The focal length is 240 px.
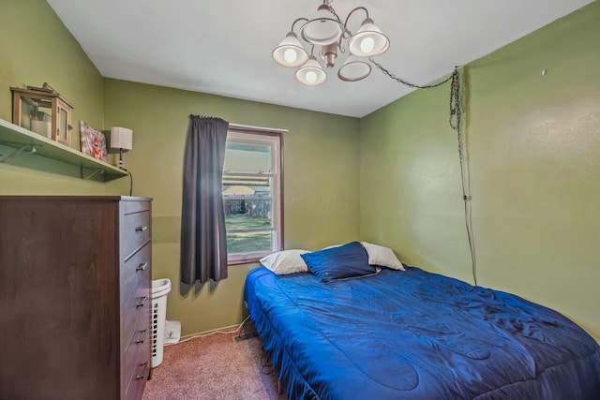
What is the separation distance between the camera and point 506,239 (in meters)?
1.82

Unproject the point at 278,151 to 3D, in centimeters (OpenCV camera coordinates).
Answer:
(-25, -58, 291)

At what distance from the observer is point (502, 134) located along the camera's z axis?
1.84m

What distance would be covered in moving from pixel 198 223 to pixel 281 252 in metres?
0.91

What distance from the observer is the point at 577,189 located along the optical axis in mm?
1477

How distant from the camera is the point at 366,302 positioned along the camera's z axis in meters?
1.79

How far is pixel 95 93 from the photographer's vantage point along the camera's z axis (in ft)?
6.70

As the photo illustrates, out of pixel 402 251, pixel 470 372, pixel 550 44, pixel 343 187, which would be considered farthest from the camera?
pixel 343 187

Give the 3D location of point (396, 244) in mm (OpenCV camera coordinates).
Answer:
(1109, 520, 2801)

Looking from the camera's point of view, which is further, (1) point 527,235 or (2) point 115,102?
(2) point 115,102

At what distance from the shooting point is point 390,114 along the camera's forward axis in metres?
2.84

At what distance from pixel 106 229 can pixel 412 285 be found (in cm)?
214

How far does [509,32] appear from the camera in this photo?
1664mm

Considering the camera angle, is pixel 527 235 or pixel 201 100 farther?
pixel 201 100

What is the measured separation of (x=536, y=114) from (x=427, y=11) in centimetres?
102

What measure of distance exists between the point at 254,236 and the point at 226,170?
33.1 inches

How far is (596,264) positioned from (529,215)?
1.34 feet

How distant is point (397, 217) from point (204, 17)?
2517mm

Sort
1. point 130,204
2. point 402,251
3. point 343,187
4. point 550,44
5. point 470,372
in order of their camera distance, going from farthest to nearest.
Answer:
1. point 343,187
2. point 402,251
3. point 550,44
4. point 130,204
5. point 470,372

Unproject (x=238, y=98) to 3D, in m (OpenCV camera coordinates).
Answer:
(-0.68, -1.12, 2.67)

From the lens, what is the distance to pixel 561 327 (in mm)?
1357

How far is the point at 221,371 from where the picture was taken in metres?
1.95
